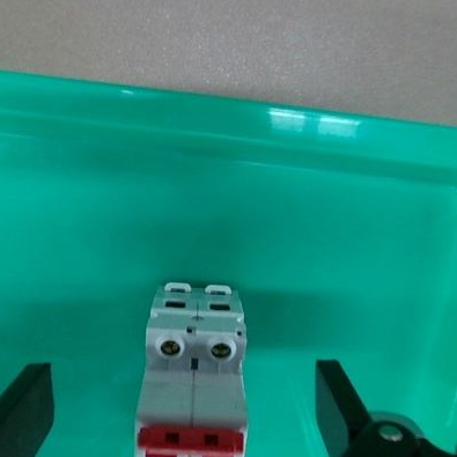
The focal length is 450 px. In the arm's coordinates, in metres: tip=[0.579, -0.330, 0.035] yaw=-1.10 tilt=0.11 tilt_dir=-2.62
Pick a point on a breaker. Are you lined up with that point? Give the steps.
Breaker: at (191, 415)
Where the gripper would land: (183, 369)
Gap right in the image ≈ 0.003 m
Gap up in the image ≈ 0.002 m
Image right, in the arm's axes = (cos(yaw), sin(yaw)) = (cos(-1.10), sin(-1.10)) = (0.454, -0.891)
Image up, in the arm's axes = (-sin(yaw), cos(yaw)) = (0.891, 0.454)
Move = gap right × image right + gap up × image up = 0.003 × (0.454, -0.891) + 0.002 × (0.891, 0.454) = (0.003, -0.002) m
New position = tip + move = (0.579, -0.330) + (0.003, -0.002) = (0.582, -0.332) m
Distance to move = √(0.003² + (-0.002)²) = 0.004 m
Lined up (within 0.02 m)? 0.004 < 0.02, so yes
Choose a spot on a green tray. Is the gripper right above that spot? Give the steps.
Green tray: at (21, 209)
Where the gripper would land: (183, 369)
Gap right in the image ≈ -0.068 m
Gap up in the image ≈ 0.053 m
Image right, in the arm's axes = (cos(yaw), sin(yaw)) = (cos(-1.10), sin(-1.10)) = (0.454, -0.891)
Image up, in the arm's axes = (-sin(yaw), cos(yaw)) = (0.891, 0.454)
Move = gap right × image right + gap up × image up = -0.068 × (0.454, -0.891) + 0.053 × (0.891, 0.454) = (0.016, 0.085) m
New position = tip + move = (0.579, -0.330) + (0.016, 0.085) = (0.595, -0.245) m
Distance to move = √(0.016² + 0.085²) = 0.086 m
Lined up (within 0.02 m)? 0.086 ≥ 0.02, so no
